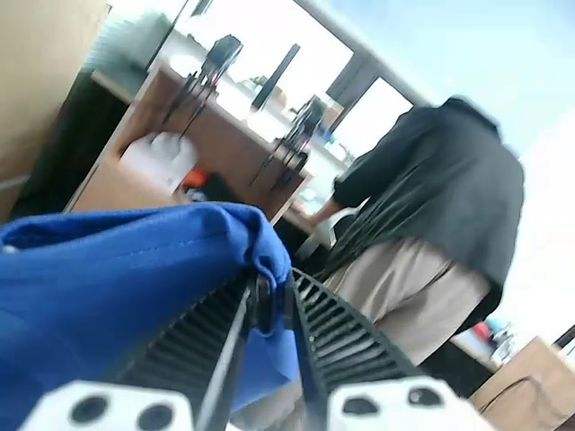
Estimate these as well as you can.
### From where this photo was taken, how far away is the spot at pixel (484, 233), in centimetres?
Depth: 117.2 cm.

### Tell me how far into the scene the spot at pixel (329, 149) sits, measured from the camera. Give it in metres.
Estimated at 2.328 m.

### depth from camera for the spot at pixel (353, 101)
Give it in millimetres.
Its depth is about 2487 mm.

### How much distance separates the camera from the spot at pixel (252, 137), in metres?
The spot at pixel (252, 137) sits about 1.510 m away.

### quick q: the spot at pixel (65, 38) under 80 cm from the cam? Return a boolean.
false

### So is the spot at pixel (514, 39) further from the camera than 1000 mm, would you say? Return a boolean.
true

